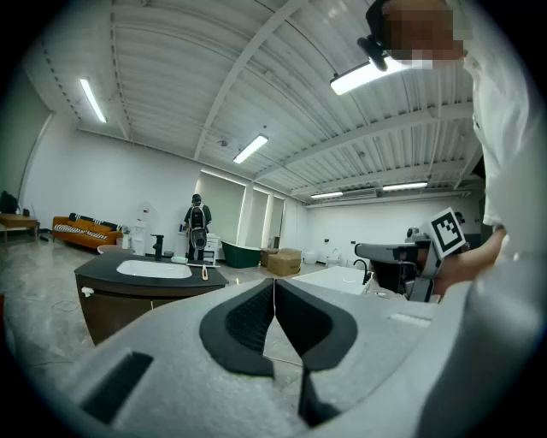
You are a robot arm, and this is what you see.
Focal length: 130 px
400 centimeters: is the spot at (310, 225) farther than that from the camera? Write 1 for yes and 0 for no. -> 1
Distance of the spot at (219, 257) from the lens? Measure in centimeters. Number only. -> 351.3
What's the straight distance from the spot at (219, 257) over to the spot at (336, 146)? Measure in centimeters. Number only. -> 401.2
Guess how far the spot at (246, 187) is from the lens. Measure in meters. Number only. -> 4.429
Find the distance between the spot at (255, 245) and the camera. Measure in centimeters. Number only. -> 460.8
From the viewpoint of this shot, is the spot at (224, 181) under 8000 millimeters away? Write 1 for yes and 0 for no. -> 1
